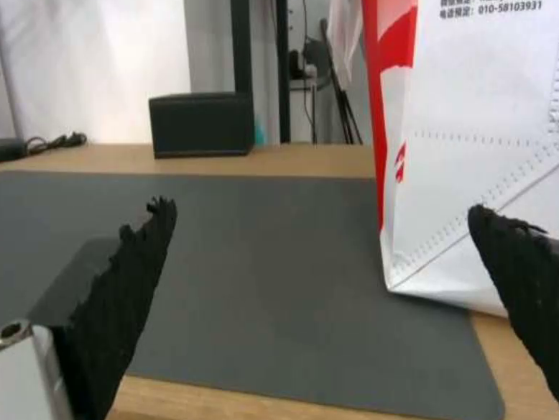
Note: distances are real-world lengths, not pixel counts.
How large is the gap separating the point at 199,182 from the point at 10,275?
287mm

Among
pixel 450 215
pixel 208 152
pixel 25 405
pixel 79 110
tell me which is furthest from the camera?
pixel 79 110

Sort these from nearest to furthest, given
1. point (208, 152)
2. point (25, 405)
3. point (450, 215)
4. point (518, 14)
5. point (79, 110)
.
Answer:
1. point (25, 405)
2. point (518, 14)
3. point (450, 215)
4. point (208, 152)
5. point (79, 110)

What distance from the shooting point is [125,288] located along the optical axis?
0.100m

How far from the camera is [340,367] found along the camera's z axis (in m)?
0.243

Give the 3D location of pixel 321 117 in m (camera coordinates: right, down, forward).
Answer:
(0.349, -0.565, 2.858)

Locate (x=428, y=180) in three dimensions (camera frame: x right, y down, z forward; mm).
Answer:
(108, -16, 249)

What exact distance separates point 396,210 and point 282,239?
0.560 ft

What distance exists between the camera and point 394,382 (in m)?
0.229

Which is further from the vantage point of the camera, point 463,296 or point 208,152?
point 208,152

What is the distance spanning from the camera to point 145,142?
3.125 feet

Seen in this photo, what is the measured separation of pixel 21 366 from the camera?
2.77 inches

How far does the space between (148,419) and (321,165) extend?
0.501 meters

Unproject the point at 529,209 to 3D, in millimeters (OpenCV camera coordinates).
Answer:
(161, 0, 218)

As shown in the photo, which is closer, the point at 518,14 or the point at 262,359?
the point at 518,14

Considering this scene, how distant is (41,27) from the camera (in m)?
0.944

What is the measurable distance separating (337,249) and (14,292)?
0.323 meters

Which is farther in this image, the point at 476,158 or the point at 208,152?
the point at 208,152

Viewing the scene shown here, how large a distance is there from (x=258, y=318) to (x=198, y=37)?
0.771 meters

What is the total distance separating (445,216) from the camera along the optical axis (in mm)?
248

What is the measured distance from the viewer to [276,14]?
55.99 inches

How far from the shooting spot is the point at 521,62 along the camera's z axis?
0.680 ft

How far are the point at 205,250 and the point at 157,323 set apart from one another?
110 mm
